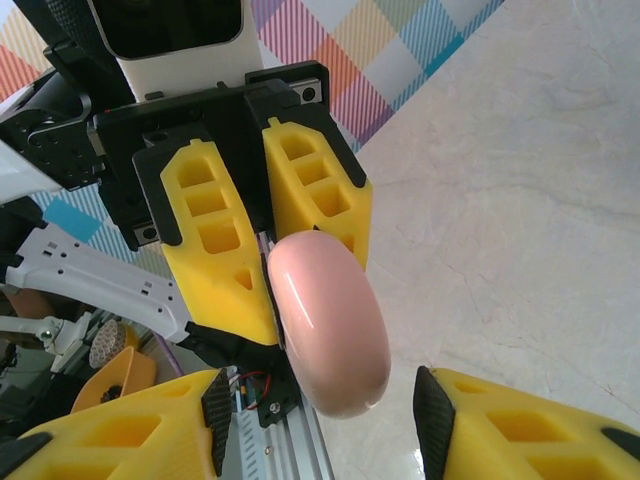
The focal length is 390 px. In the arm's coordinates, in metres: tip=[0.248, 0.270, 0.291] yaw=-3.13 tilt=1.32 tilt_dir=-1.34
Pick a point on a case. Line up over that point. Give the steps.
Case: pixel (330, 320)
Spot straight below the gripper: (321, 389)
Gap right in the picture ≈ 0.013 m
Gap up in the picture ≈ 0.008 m
Picture right, in the arm's axes = (cos(yaw), sin(yaw)) = (cos(-3.13), sin(-3.13)) = (-1.000, -0.012)
Picture up, in the arm's axes = (-sin(yaw), cos(yaw)) = (0.012, -1.000)
Move = gap right × picture right + gap up × picture up = 0.013 × (-1.000, -0.012) + 0.008 × (0.012, -1.000) = (-0.013, -0.008) m
New position = tip + move = (0.248, 0.270) + (-0.013, -0.008) = (0.235, 0.262) m
Distance to move = √((-0.013)² + (-0.008)²) = 0.015 m
Lined up before moving (within 0.02 m)? 0.015 < 0.02, so yes
